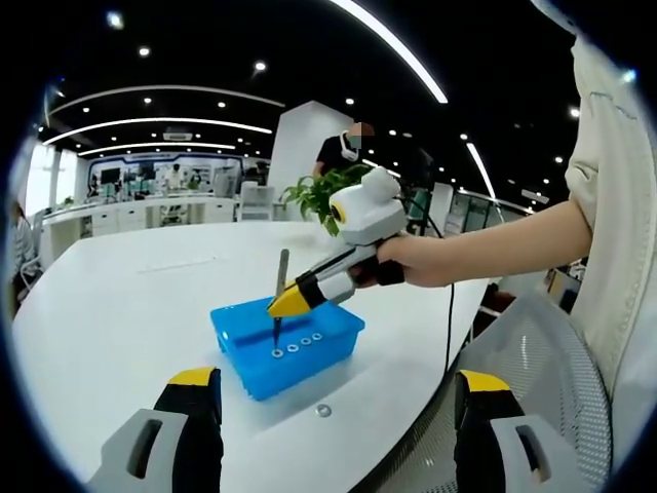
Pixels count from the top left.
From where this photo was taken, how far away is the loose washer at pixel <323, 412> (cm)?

19.0 cm

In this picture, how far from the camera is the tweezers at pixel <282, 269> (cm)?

23.0 cm

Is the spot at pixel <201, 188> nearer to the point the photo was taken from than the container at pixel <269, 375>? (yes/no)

No

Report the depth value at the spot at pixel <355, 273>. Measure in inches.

8.8 in

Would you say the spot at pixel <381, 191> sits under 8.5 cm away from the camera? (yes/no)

No

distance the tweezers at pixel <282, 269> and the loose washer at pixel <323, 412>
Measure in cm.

16.1 cm

